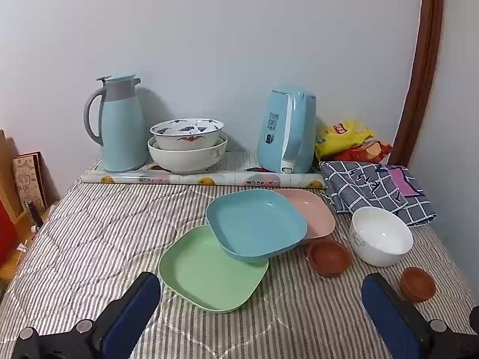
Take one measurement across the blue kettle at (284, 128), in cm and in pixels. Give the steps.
Physical size ≈ 13.2 cm
Endpoints: (261, 126), (315, 132)
Size in the image = √((315 - 261)² + (132 - 126)²) = 54 px
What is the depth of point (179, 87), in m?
0.568
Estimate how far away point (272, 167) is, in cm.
57.7
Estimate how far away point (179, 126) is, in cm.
60.1
